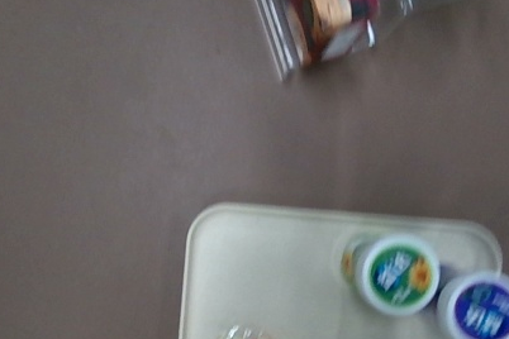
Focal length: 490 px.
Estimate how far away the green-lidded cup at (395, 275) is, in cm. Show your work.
Real size ≈ 5.7 cm
Endpoints: (395, 234), (395, 315)
Size in the image = 315 - 234 = 81 px
Distance from the camera = focal length * real size / size in the image = 490 * 5.7 / 81 = 34.5 cm
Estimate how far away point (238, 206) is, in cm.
42.1
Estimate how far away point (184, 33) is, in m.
0.42
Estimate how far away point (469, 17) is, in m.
0.42
